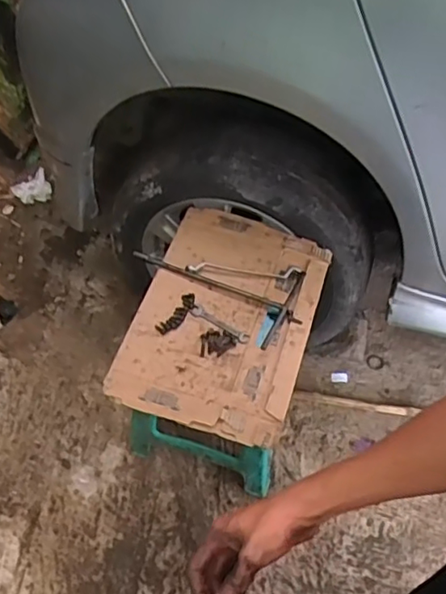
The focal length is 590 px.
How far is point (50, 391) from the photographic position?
1377mm

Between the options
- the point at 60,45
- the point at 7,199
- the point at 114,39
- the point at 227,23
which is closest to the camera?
the point at 227,23

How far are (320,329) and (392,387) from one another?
0.282 meters

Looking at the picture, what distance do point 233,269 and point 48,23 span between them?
0.533 meters

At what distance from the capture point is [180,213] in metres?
1.199

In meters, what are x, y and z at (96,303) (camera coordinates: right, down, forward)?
(-0.319, 0.018, 1.499)

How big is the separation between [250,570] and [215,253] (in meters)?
0.626

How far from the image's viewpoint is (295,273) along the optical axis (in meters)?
1.041

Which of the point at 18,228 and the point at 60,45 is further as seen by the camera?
the point at 18,228

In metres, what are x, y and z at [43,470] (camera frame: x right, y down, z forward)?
(-0.393, 0.379, 1.282)

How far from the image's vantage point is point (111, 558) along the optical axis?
1.198m

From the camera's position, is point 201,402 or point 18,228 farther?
point 18,228

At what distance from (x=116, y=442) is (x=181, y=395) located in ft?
1.628

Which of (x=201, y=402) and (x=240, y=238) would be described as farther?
(x=240, y=238)

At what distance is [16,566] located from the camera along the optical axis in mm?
1174

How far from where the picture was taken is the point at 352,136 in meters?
0.904

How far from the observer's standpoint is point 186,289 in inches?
40.24

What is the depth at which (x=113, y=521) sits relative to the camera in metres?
1.242

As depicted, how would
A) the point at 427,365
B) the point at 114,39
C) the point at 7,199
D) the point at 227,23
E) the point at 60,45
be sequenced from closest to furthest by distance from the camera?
the point at 227,23 < the point at 114,39 < the point at 60,45 < the point at 427,365 < the point at 7,199

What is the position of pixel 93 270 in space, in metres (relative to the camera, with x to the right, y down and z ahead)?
(-0.338, -0.068, 1.552)

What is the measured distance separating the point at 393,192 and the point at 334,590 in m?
0.796

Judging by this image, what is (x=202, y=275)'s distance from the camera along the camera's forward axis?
1036mm

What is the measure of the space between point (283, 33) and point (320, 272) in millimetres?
399
